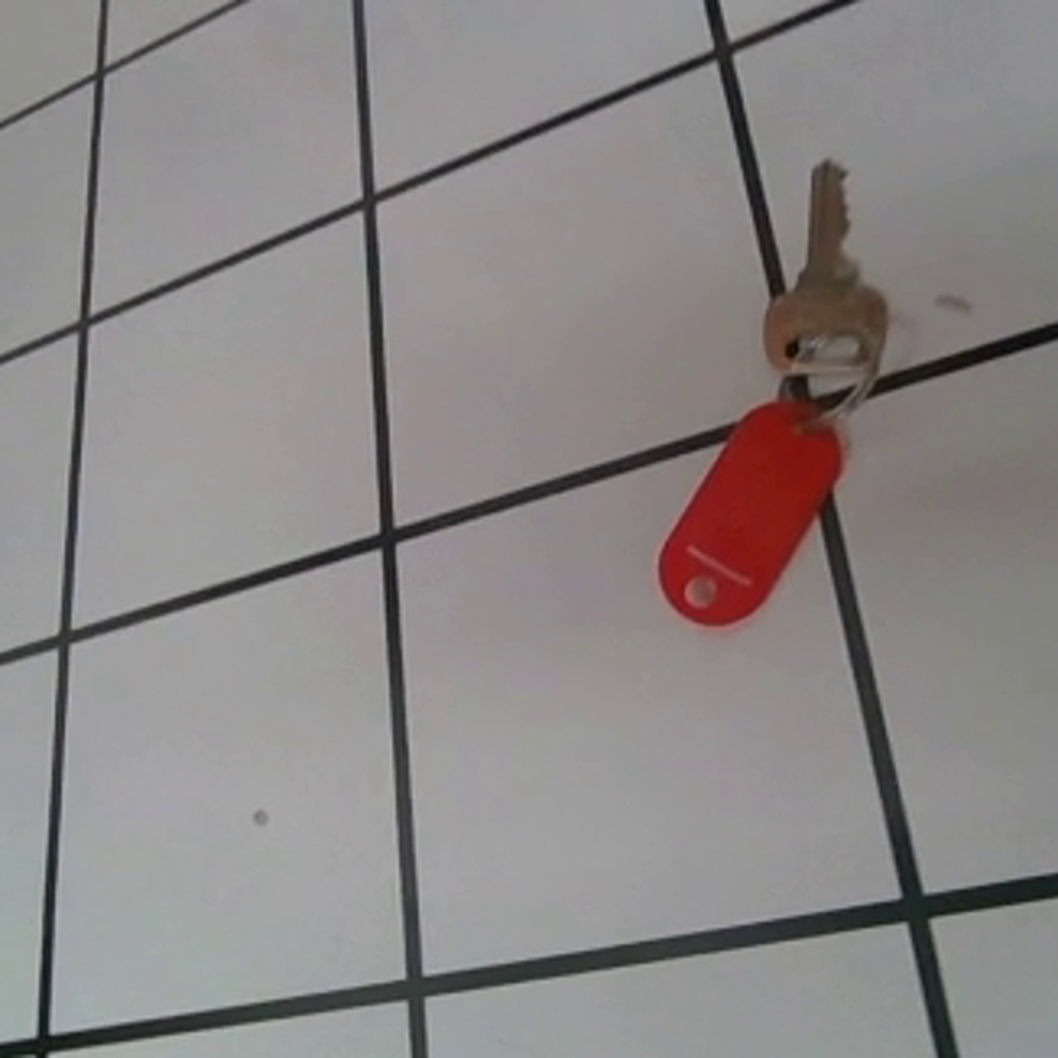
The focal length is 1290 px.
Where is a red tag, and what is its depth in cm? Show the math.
Location: (744, 527)
Edges: (705, 484), (798, 542)
Size in pixels = √((798 - 705)² + (542 - 484)²) = 110 px
Actual size ≈ 2.2 cm
Depth = focal length × actual size / size in pixels = 1290 × 2.2 / 110 = 25.8 cm
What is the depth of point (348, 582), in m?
0.301
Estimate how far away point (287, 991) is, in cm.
27.0
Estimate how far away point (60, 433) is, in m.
0.367
